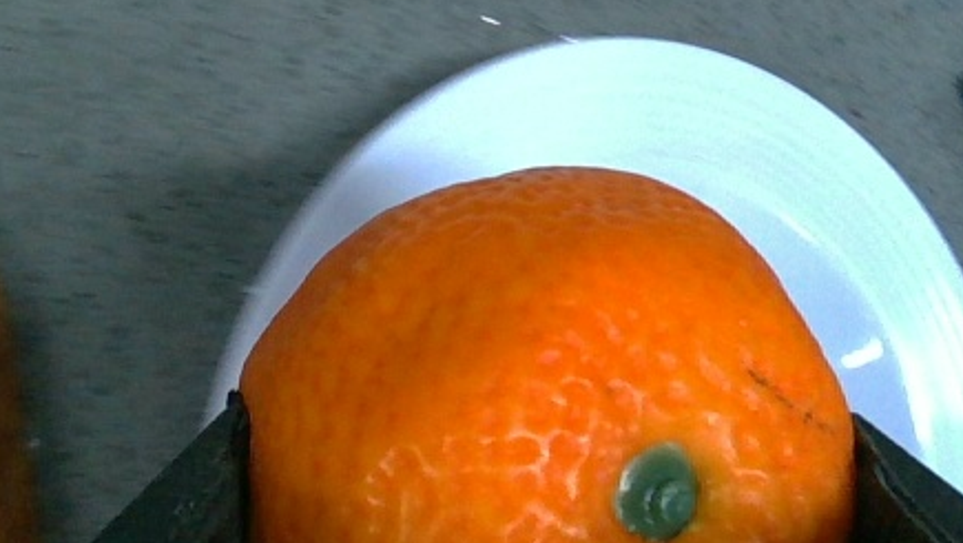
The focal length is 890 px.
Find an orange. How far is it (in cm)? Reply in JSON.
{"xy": [545, 473], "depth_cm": 7.6}
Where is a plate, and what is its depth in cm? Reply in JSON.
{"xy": [922, 315], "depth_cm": 23.7}
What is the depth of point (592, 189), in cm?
9.6
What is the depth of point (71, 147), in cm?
18.1
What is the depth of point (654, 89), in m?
0.207
